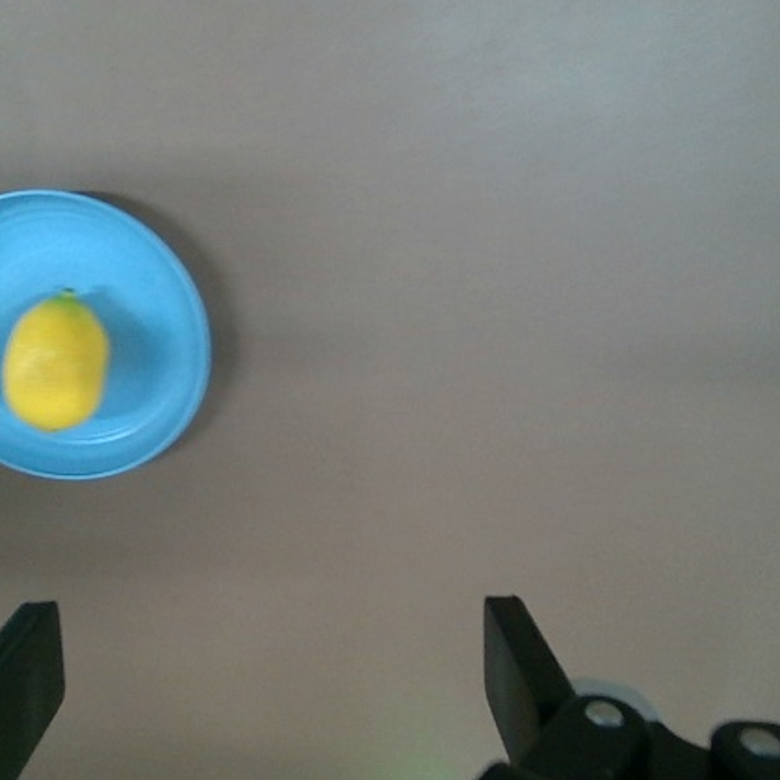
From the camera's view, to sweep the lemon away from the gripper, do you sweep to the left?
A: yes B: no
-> A
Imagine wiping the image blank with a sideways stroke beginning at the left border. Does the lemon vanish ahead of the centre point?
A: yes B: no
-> A
